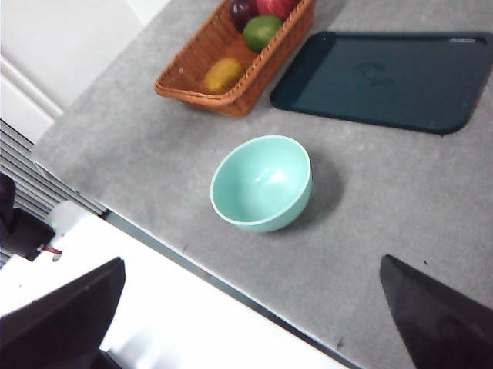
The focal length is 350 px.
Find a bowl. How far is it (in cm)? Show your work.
Position in the image: (263, 181)
Edges: (211, 183), (313, 183)
Apparent span = 313 − 211 = 102 px
Actual span ≈ 11.5 cm
Distance = focal length × actual span ÷ apparent span = 350 × 11.5 ÷ 102 = 39.5 cm
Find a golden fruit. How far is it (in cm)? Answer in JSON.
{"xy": [223, 74], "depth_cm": 53.0}
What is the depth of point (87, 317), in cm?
10.0
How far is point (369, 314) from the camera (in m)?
0.32
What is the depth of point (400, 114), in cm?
42.0
